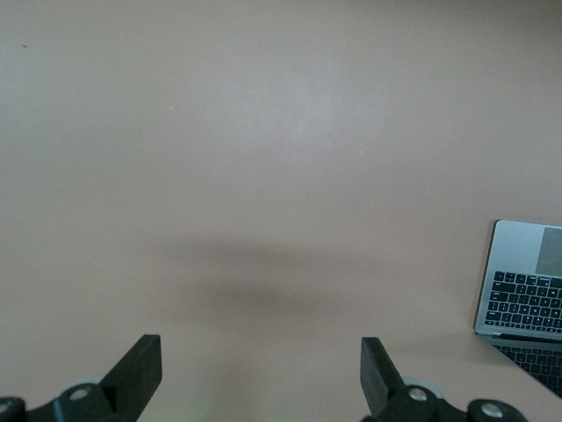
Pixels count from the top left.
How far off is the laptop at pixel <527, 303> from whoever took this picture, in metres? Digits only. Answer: 0.611
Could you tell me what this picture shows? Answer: A robot's two dark gripper fingers reach in from the bottom over a plain, pale surface, with a partly visible silver laptop with black keys at the right edge.
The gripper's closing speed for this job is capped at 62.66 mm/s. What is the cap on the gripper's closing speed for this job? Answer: The gripper's closing speed is capped at 62.66 mm/s.
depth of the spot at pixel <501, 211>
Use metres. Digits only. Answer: 0.588
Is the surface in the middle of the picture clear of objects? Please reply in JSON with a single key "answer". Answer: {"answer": "yes"}
